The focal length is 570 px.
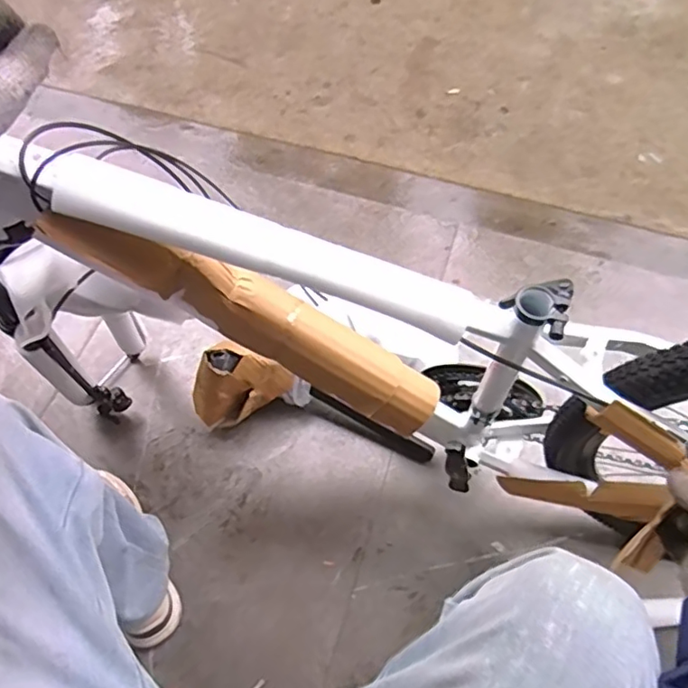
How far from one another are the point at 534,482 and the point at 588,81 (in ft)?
5.078

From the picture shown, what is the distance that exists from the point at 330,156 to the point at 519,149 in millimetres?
553

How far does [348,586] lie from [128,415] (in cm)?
47.2

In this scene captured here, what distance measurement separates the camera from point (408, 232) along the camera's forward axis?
139.2 cm

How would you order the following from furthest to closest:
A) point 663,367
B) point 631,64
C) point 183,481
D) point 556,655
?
point 631,64, point 183,481, point 663,367, point 556,655

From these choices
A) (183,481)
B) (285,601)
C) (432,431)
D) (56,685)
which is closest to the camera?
(56,685)

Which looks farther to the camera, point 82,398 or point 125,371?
point 125,371

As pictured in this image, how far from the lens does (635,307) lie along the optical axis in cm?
124.1

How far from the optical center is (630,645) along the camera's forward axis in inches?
15.00

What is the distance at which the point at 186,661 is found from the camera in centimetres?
81.4

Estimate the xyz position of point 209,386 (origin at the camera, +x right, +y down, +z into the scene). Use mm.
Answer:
(-209, 66, 890)

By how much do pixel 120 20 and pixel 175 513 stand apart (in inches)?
76.85

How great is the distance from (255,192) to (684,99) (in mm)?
1362

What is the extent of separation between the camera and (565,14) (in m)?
1.942

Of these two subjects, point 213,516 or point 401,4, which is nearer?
point 213,516

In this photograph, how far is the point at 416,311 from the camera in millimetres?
528

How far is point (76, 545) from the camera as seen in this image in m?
0.508

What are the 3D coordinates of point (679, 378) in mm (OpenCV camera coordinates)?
(293, 30, 502)

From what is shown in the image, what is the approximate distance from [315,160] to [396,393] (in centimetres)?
112.9

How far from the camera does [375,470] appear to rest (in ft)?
3.118

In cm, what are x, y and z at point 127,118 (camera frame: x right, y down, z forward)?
(-66.4, -69.2, 176.3)

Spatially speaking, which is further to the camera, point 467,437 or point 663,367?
point 467,437

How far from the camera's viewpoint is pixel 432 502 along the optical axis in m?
0.932
